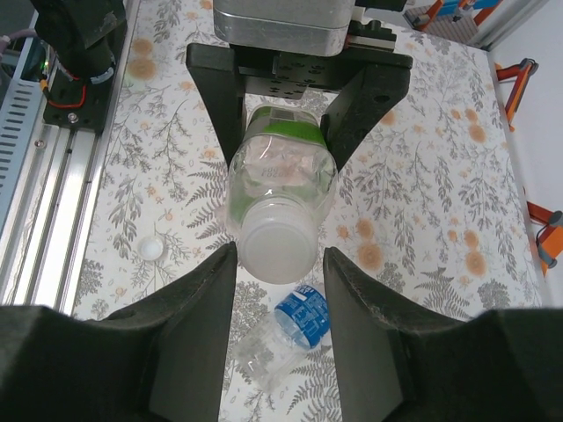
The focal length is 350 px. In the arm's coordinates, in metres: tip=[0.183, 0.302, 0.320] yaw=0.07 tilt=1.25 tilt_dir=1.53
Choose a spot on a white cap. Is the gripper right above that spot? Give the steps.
White cap: at (274, 245)
Where the gripper would land: (279, 254)
Offset right in the image ≈ -0.005 m
Offset up in the image ≈ 0.000 m
Image right, in the arm's axes = (cos(yaw), sin(yaw)) = (cos(0.07), sin(0.07)) = (0.998, 0.070)
Image up, in the arm's axes = (-sin(yaw), cos(yaw)) = (-0.070, 0.998)
Move = offset right × image right + offset up × image up = -0.005 × (0.998, 0.070) + 0.000 × (-0.070, 0.998) = (-0.005, 0.000) m
New position = tip + move = (0.183, 0.302) + (-0.005, 0.000) = (0.178, 0.302) m
Length of the move = √((-0.005)² + 0.000²) = 0.005 m
Lined up (within 0.02 m)? 0.005 < 0.02, so yes
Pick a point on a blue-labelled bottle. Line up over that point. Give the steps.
Blue-labelled bottle: at (301, 319)
Where the gripper would land: (279, 254)
Offset right in the image ≈ 0.100 m
Offset up in the image ≈ -0.011 m
Image right, in the arm's axes = (cos(yaw), sin(yaw)) = (cos(0.07), sin(0.07)) = (0.998, 0.070)
Image up, in the arm's axes = (-sin(yaw), cos(yaw)) = (-0.070, 0.998)
Move = offset right × image right + offset up × image up = 0.100 × (0.998, 0.070) + (-0.011) × (-0.070, 0.998) = (0.101, -0.004) m
New position = tip + move = (0.183, 0.302) + (0.101, -0.004) = (0.284, 0.298) m
Length of the move = √(0.101² + (-0.004)²) = 0.101 m
Lined up before moving (within 0.02 m)? 0.101 ≥ 0.02, so no
